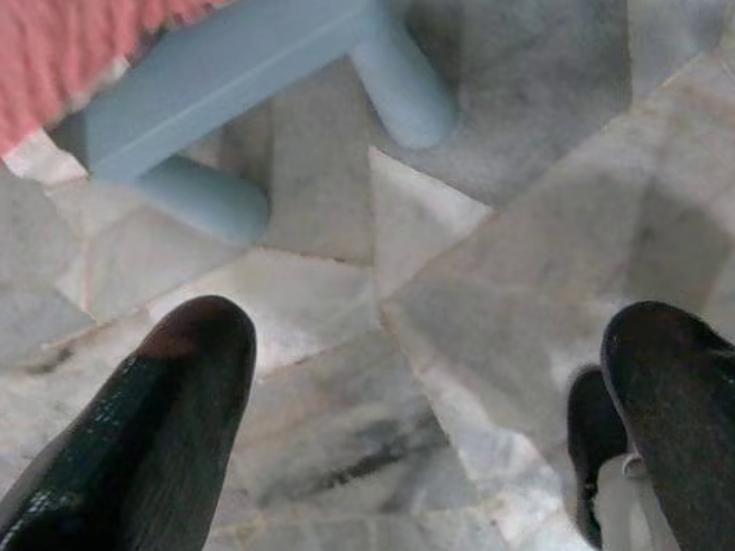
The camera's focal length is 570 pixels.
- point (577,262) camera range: 63.7 centimeters
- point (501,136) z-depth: 66.4 centimeters
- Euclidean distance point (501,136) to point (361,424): 38.4 centimeters
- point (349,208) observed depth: 70.8 centimeters
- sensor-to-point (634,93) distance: 63.0 centimeters
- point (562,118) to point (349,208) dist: 27.3 centimeters
